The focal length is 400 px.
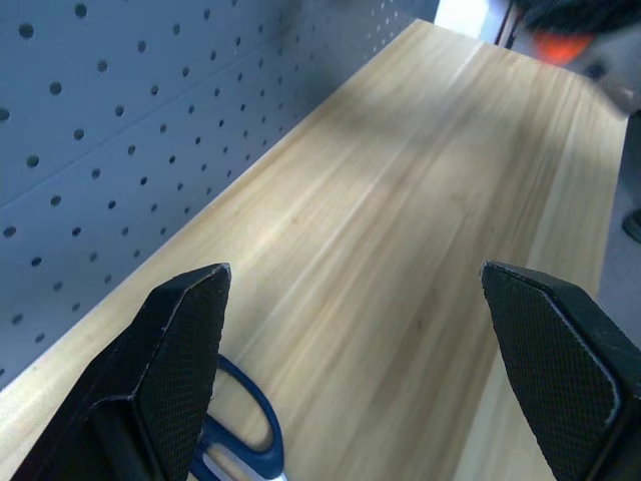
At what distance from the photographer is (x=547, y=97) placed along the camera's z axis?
1.498 ft

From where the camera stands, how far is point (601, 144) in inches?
16.07

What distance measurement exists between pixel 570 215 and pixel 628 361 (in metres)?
0.327

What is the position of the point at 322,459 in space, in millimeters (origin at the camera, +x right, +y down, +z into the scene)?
(1, 120, 216)

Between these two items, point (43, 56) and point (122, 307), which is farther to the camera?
point (122, 307)

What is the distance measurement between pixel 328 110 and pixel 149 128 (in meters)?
0.214

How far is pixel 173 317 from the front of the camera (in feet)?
0.232

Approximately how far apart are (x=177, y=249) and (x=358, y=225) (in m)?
0.138

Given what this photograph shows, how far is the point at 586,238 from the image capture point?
32.4cm

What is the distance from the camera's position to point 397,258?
0.299m

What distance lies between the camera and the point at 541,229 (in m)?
0.325

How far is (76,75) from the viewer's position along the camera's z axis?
0.180 metres

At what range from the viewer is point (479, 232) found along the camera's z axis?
12.54 inches

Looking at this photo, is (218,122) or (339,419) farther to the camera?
(218,122)

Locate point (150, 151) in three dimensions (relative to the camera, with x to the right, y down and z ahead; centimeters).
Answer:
(-10.3, -5.5, 23.9)

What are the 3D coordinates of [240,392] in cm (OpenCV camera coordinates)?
(-4.7, 9.0, 23.5)

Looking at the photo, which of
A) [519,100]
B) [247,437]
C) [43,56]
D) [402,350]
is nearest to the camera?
[43,56]

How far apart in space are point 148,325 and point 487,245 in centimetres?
29.2

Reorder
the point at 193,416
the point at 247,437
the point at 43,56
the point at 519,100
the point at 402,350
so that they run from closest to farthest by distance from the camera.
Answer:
the point at 193,416 < the point at 43,56 < the point at 247,437 < the point at 402,350 < the point at 519,100

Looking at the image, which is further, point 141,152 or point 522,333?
point 141,152

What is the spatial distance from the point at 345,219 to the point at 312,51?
15.5cm

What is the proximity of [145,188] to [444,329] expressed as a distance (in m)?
0.217

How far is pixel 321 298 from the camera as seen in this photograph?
27.5 centimetres
